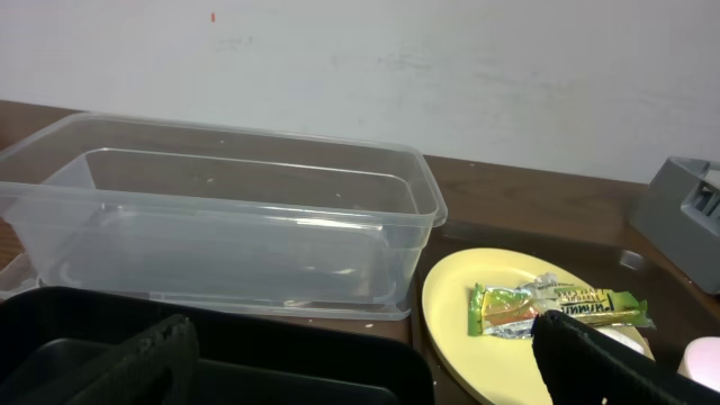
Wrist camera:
**What's the depth to the black tray near (259, 349)? Tell me briefly.**
247 mm.

**What's the depth to the yellow plate near (473, 349)? Tell me briefly.**
287 mm.

**What's the depth to pixel (227, 195)? Tell me briefly.**
392 mm.

**What's the depth to pixel (519, 299)? Tell me briefly.**
317 mm.

